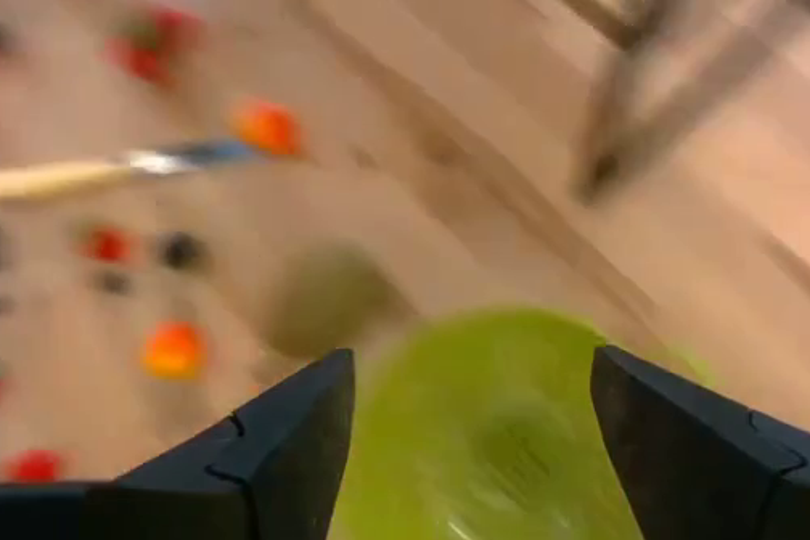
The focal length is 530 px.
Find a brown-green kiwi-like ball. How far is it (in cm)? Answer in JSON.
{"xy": [333, 294], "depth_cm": 32.0}
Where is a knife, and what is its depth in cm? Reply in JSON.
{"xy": [40, 182], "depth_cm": 35.6}
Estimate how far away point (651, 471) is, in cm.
8.5
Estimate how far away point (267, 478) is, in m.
0.061
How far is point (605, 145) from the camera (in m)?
0.315
